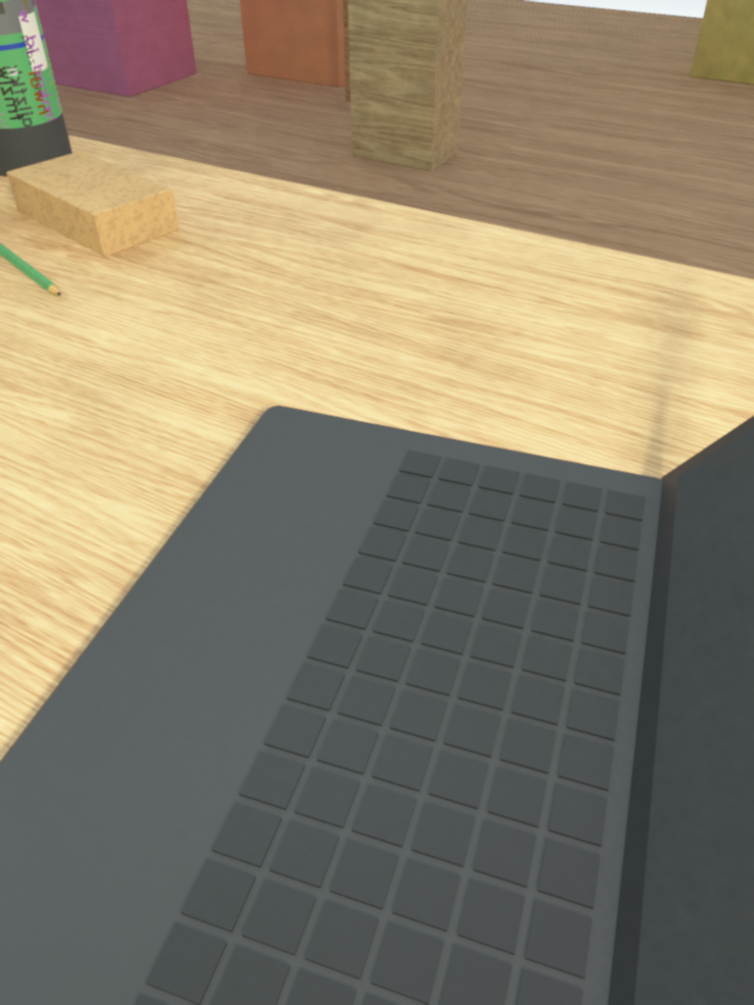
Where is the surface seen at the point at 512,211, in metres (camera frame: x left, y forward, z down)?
(-0.370, 2.189, -0.792)

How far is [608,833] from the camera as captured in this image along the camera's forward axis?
24.6 centimetres

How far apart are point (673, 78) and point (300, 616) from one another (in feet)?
11.723

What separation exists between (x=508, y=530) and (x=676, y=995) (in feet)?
0.612

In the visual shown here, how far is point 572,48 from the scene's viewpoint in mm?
3568

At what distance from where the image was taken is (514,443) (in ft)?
1.355

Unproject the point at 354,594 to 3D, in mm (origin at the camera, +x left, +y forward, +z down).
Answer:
(9, 318, 36)

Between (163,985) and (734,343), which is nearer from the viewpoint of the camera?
(163,985)

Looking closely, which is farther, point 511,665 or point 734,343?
point 734,343

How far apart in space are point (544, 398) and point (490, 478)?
0.094 m

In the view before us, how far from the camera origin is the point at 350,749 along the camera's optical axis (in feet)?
0.875

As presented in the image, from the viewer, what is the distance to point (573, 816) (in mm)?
249

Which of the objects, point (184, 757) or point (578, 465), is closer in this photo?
point (184, 757)

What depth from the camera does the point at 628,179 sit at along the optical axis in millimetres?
2367

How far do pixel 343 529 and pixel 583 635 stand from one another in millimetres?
110

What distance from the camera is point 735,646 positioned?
257mm

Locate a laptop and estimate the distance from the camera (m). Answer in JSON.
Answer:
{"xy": [403, 740], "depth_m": 0.269}

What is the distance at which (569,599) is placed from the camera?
0.316m
